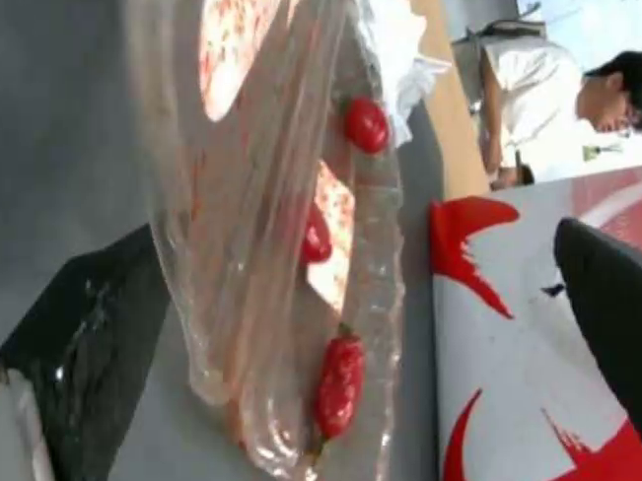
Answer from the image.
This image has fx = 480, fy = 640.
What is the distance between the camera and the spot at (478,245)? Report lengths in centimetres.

Looks like 41.9 centimetres.

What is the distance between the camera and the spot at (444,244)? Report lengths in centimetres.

Looks like 44.8 centimetres.

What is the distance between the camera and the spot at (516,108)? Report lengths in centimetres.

Looks like 208.7 centimetres.

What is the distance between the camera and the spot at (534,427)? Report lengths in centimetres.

Looks like 32.4 centimetres.

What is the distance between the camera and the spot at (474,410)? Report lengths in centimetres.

Looks like 36.1 centimetres.

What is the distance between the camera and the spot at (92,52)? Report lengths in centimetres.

Looks like 14.9 centimetres.

